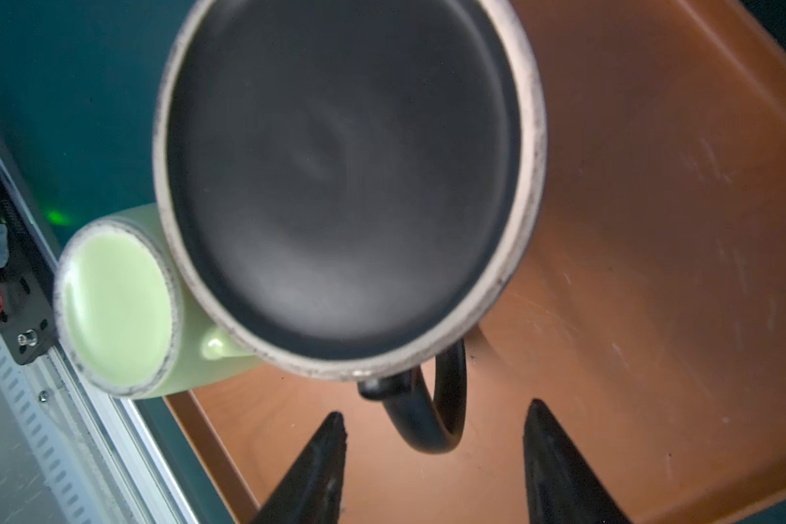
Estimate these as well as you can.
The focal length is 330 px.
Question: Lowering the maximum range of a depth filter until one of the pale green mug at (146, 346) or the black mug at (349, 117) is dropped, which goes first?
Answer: The pale green mug

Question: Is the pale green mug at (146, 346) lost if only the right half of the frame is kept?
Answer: Yes

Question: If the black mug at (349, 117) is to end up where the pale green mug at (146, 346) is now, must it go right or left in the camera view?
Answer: Left

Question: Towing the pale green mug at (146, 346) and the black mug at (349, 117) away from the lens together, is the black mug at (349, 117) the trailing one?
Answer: Yes

